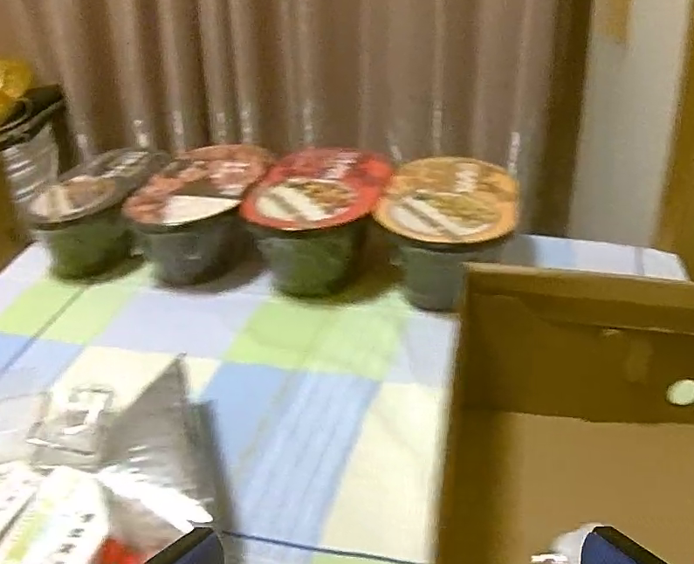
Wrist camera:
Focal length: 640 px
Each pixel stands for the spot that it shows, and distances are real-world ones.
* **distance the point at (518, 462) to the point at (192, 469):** 23.0 cm.
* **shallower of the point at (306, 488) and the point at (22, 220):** The point at (306, 488).
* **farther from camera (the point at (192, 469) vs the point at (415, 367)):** The point at (415, 367).
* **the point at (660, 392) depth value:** 45.1 cm.
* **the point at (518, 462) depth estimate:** 44.7 cm.
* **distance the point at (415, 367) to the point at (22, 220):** 136.8 cm.
